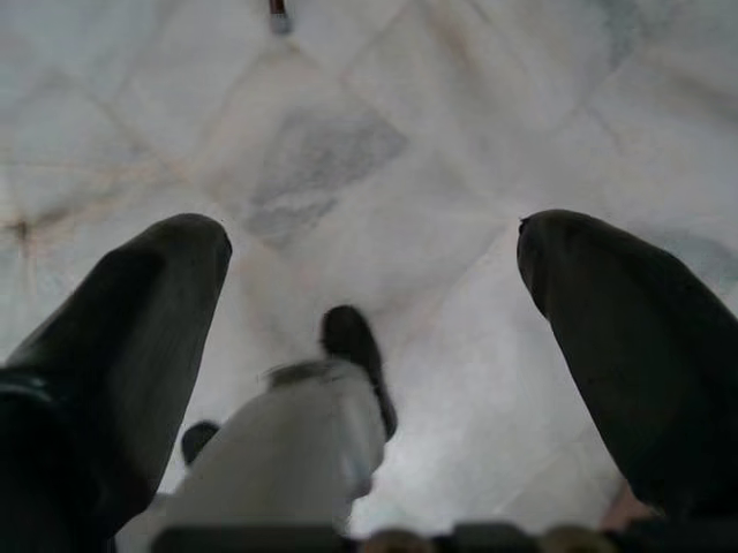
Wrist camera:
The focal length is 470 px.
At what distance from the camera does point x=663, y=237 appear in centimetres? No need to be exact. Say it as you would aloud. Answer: sixty-two centimetres
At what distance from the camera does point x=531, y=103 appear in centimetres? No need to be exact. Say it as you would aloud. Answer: sixty-three centimetres
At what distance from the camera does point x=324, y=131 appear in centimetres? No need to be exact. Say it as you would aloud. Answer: sixty-four centimetres
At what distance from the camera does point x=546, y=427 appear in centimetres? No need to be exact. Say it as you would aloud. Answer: sixty-two centimetres
